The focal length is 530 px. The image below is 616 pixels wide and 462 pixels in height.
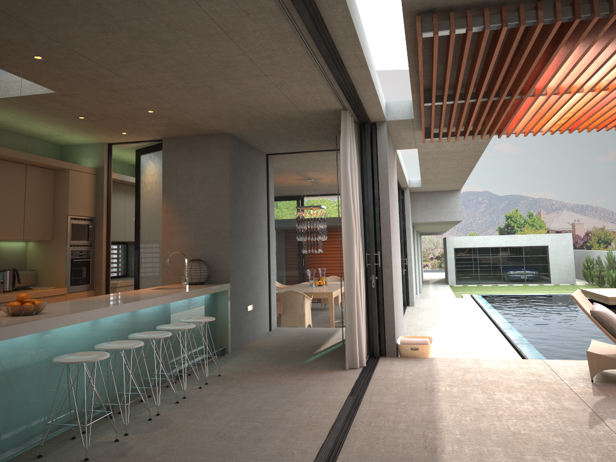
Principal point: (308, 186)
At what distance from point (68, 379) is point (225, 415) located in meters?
1.26

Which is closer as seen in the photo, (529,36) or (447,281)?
(529,36)

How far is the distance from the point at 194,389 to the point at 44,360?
1.70m

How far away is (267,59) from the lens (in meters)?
4.54

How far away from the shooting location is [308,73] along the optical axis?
16.2ft

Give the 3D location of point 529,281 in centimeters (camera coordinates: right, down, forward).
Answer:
(1247, 535, 2998)

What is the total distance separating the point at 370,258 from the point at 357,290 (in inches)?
28.1

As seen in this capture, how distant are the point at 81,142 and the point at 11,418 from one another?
4.87 metres

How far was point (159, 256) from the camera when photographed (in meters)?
7.69

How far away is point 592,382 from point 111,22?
5.31 meters

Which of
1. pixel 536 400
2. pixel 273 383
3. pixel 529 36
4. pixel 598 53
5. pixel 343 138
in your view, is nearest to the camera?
pixel 529 36

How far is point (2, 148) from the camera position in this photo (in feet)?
19.8

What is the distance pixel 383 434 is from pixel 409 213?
11.3 metres

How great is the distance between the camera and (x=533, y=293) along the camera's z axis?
2414cm

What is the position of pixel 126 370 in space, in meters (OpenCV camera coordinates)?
(-1.68, 1.69, 4.90)

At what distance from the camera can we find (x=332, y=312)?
10.4 m

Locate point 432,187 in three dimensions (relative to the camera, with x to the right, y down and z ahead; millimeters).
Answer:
(3568, 46, 15196)

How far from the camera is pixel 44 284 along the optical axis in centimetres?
704

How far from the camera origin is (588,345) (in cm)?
851

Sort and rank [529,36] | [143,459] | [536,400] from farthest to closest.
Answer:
[536,400]
[529,36]
[143,459]

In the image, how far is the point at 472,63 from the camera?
451cm

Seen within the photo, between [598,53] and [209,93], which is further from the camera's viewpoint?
[209,93]

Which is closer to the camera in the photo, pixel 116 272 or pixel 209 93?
pixel 209 93
